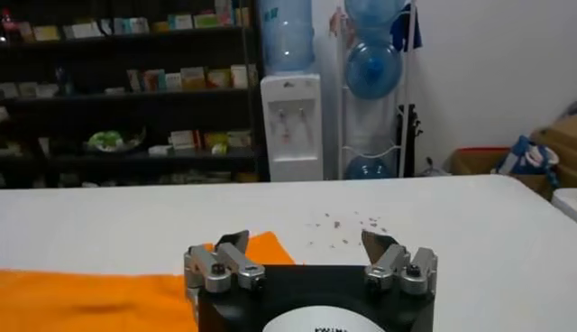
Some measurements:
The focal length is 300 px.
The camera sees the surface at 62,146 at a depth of 2.0 meters.
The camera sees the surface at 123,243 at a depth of 0.5 meters.
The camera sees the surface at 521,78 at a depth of 1.7 meters.
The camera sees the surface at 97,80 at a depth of 2.0 meters.
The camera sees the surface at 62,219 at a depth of 0.5 meters.
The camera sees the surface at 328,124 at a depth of 1.9 meters.
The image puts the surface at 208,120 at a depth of 2.0 meters.
